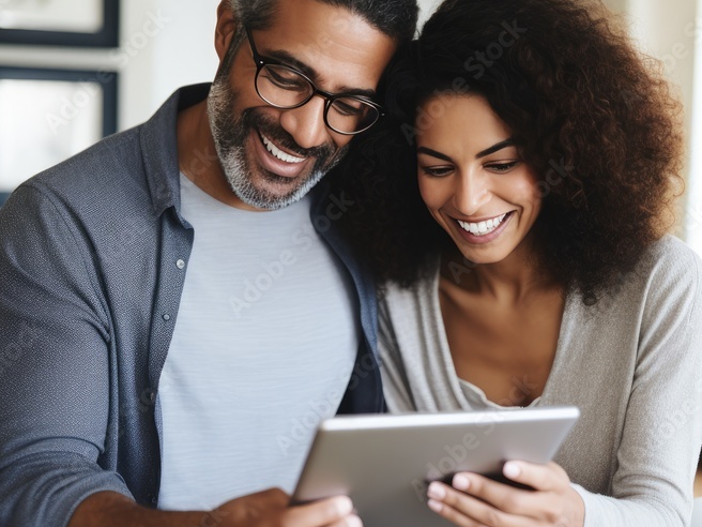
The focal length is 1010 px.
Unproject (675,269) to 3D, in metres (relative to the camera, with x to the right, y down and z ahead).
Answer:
(0.55, 0.01, 1.69)

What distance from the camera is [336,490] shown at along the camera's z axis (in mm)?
1168

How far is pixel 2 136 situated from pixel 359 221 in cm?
237

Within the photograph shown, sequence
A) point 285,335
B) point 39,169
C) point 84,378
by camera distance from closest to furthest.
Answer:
point 84,378, point 285,335, point 39,169

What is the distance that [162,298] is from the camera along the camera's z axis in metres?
1.66

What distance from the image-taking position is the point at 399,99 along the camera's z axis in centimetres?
177

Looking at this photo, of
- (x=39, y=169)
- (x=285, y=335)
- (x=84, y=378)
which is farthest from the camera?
(x=39, y=169)

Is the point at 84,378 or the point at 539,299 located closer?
the point at 84,378

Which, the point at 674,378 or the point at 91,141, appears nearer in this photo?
the point at 674,378

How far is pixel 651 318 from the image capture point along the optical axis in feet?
5.42

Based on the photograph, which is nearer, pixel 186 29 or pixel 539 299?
pixel 539 299

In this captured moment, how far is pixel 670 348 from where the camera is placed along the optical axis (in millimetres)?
1619

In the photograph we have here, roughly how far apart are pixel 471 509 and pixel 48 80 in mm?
3101

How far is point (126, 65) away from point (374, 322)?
2470 millimetres

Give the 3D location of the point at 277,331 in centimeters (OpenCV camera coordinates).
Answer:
(-13, 12, 181)

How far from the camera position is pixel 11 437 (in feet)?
4.76

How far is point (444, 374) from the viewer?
1.82 m

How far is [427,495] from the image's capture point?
50.6 inches

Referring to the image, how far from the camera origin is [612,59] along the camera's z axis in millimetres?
1754

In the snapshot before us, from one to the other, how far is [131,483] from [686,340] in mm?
945

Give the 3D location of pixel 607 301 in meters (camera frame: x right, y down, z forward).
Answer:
(0.44, 0.07, 1.73)

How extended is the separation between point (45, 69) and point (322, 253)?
2359 millimetres

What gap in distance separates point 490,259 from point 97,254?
65cm
